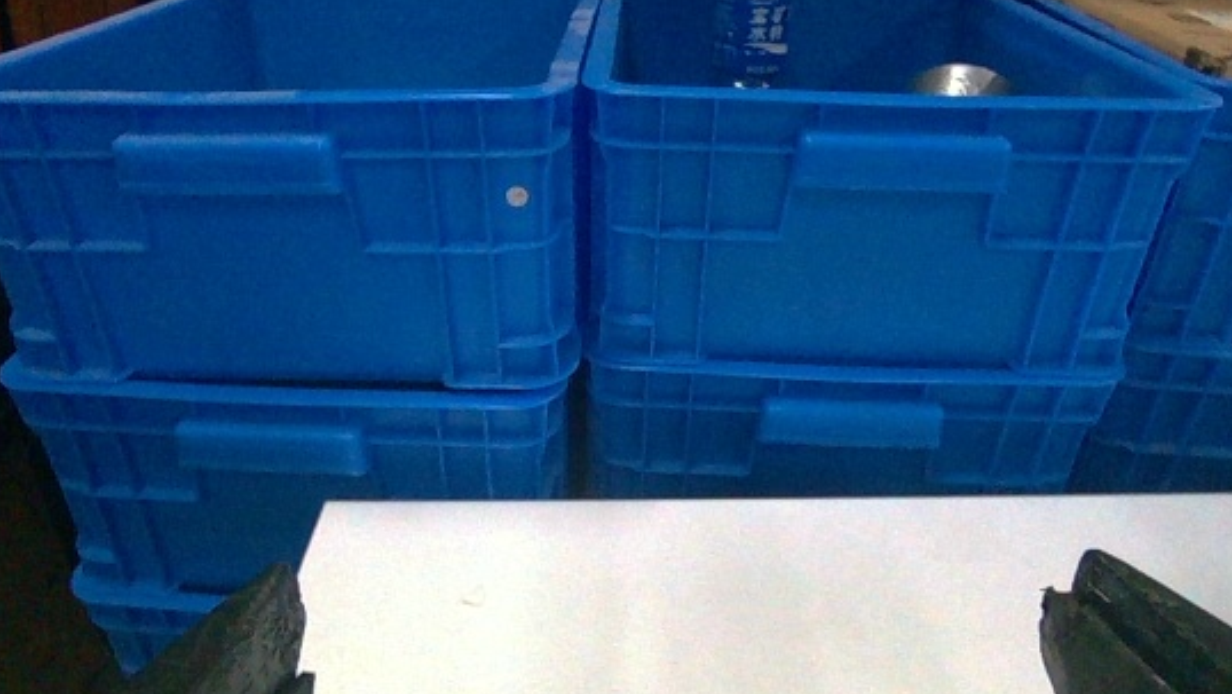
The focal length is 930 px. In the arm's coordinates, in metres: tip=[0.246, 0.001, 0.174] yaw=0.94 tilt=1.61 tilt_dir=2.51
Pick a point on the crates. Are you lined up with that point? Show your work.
Crates: at (289, 184)
Where the gripper would land if lowered straight down: below the picture
Offset right in the picture ≈ -0.150 m
Offset up in the picture ≈ 0.338 m
Picture right, in the arm's axes = (cos(yaw), sin(yaw)) = (cos(0.94), sin(0.94)) = (0.590, 0.808)
Picture up, in the arm's axes = (-sin(yaw), cos(yaw)) = (-0.808, 0.590)
Move = offset right × picture right + offset up × picture up = -0.150 × (0.590, 0.808) + 0.338 × (-0.808, 0.590) = (-0.362, 0.078) m
Target = tip + move = (0.246, 0.001) + (-0.362, 0.078) = (-0.116, 0.079) m
Distance to move = √((-0.362)² + 0.078²) = 0.370 m
Lined up (within 0.02 m)? 0.370 ≥ 0.02, so no
